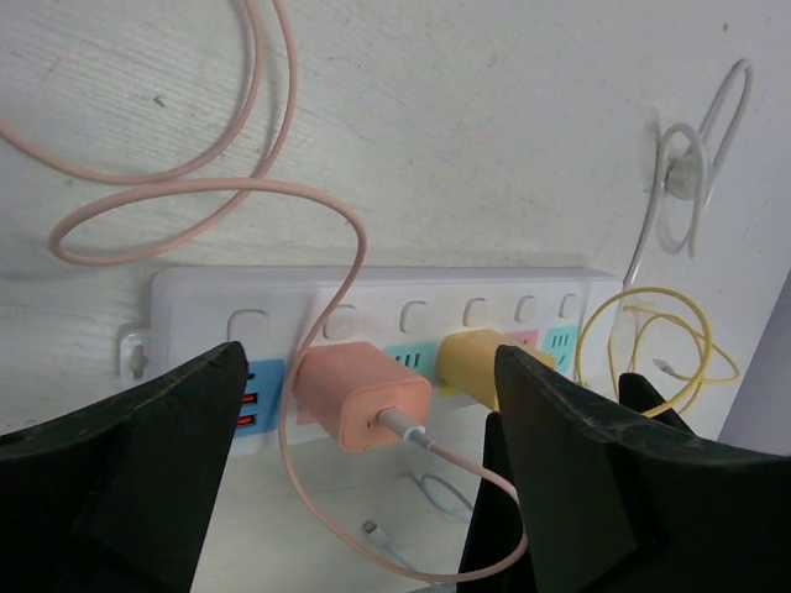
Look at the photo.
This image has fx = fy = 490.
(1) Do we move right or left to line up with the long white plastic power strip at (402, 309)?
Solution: right
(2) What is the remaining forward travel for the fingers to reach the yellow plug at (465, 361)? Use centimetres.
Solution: 4.8 centimetres
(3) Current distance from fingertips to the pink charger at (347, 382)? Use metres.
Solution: 0.037 metres
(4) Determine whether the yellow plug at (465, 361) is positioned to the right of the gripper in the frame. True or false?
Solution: true
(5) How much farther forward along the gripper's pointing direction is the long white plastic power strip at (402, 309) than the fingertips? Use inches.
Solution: 2.5 inches
